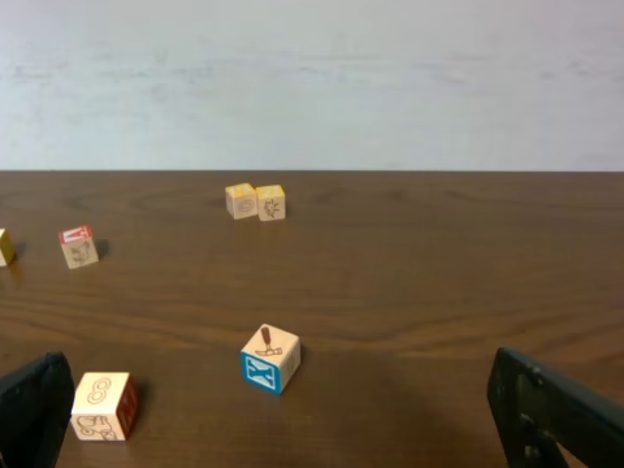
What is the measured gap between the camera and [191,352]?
1.029 ft

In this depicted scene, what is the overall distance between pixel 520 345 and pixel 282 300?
187 millimetres

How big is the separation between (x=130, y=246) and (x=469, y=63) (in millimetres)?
446

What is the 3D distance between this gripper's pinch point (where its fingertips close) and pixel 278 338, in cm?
20.1

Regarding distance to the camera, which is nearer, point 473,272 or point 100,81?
point 473,272

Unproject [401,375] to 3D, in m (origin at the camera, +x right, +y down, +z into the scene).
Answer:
(0.062, 0.100, 0.305)

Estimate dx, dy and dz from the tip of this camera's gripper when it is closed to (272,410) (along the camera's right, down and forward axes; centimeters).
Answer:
(-1.7, 8.1, 18.1)

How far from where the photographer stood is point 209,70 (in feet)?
1.721

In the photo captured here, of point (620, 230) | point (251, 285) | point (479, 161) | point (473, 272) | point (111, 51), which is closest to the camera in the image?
point (251, 285)

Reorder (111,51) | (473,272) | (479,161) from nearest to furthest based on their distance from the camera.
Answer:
(473,272)
(111,51)
(479,161)

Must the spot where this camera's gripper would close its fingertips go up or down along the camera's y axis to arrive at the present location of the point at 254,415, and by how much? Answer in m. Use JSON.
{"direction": "down", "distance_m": 0.084}

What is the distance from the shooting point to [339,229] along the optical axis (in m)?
0.471

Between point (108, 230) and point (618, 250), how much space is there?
53.4 cm

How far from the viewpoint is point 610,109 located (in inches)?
21.57

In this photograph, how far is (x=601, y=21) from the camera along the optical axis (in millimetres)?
496

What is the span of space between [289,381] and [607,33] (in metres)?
0.520

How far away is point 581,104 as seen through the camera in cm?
54.4

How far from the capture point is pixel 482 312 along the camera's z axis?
36.3 centimetres

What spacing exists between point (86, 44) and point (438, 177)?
494mm

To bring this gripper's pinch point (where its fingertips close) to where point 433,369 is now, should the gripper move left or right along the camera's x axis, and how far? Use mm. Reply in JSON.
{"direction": "right", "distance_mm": 95}

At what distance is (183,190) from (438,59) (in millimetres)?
356

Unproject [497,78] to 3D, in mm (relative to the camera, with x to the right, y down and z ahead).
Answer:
(222, -187, 528)

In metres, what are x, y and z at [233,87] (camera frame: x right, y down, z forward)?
(-0.102, -0.189, 0.536)

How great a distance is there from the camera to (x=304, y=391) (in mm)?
288

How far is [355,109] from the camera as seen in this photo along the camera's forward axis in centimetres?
54.9

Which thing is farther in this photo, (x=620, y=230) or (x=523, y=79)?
(x=523, y=79)
